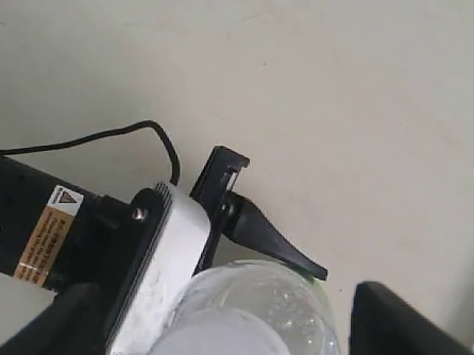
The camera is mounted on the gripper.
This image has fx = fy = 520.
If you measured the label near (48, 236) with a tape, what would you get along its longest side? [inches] 2.0 in
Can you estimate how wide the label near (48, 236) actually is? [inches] 0.6 in
